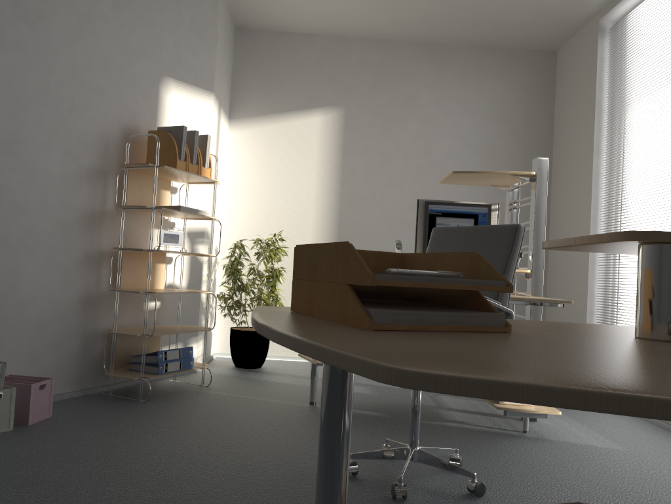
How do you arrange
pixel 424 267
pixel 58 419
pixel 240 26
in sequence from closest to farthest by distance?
pixel 424 267 → pixel 58 419 → pixel 240 26

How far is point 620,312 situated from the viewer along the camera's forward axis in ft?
14.4

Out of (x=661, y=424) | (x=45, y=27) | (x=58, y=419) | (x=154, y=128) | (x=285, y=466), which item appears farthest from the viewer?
(x=154, y=128)

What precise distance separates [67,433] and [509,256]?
2.12 m

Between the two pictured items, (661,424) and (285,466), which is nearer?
(285,466)

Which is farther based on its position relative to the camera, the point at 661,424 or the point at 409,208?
the point at 409,208

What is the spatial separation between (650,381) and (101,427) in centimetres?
281

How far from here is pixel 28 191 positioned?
3084 mm

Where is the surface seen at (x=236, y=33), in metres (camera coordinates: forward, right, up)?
(5.32, -0.90, 2.00)

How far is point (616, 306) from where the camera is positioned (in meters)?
4.44

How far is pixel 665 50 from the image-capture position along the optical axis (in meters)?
3.80

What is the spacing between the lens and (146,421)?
294 cm

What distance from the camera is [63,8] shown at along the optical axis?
3.24 m

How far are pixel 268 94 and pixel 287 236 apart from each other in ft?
4.29

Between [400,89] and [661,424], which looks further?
[400,89]

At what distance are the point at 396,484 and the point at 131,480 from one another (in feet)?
3.18

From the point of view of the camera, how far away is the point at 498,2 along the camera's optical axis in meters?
4.56

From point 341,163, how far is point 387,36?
4.05ft

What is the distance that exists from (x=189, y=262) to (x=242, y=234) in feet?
3.34

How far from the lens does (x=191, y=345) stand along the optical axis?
4361 mm

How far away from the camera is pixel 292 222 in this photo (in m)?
5.28

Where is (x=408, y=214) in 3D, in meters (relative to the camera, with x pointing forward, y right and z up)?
(5.32, 0.67, 0.35)

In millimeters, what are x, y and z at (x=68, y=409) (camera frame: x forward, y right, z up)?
(3096, -1423, -836)
